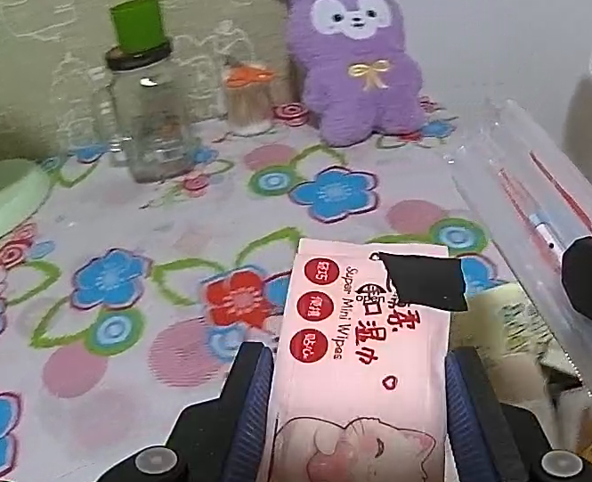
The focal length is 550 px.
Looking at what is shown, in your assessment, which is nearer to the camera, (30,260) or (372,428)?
(372,428)

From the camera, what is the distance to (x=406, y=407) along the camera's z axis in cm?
11.2

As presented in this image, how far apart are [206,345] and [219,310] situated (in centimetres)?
3.4

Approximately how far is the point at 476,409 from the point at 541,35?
2.558 ft

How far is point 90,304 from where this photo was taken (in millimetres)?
423

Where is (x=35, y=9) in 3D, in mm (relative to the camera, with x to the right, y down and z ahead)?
(-319, -270, 562)

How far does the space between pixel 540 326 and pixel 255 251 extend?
25.4 centimetres

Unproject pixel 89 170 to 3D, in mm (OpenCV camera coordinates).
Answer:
(-246, -81, 616)

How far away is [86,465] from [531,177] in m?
0.298

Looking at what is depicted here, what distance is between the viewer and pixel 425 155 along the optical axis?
549 mm

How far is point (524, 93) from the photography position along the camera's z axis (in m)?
0.767

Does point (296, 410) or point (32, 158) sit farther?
point (32, 158)

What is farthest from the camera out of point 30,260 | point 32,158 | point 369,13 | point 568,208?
point 32,158

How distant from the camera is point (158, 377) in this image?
356 millimetres

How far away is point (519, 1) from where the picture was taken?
67.8 cm

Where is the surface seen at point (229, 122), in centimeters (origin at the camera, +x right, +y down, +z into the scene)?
(-8.0, -13.9, 63.7)

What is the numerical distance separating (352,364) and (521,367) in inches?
6.52

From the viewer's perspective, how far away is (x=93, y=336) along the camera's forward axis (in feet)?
1.292

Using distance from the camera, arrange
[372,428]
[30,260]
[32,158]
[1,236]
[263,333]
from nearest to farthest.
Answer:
[372,428], [263,333], [30,260], [1,236], [32,158]

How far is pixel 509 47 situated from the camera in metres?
0.716

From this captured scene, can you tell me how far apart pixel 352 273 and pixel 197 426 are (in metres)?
0.057

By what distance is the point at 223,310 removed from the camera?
40.1 centimetres
